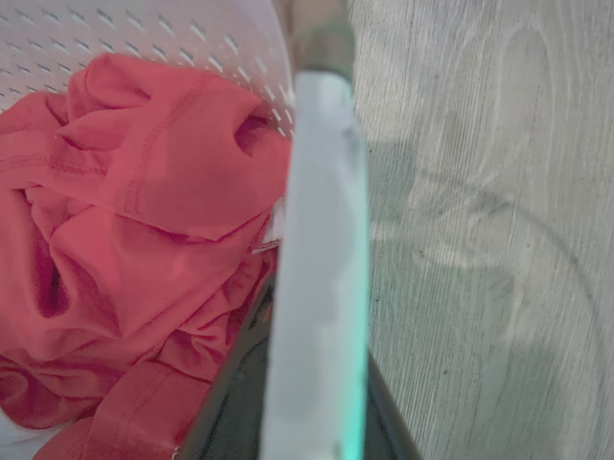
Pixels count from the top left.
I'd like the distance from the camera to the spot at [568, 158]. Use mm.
196mm.
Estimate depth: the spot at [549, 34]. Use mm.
194mm.
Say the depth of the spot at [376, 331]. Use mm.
211mm.
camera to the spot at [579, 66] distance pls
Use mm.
193mm.
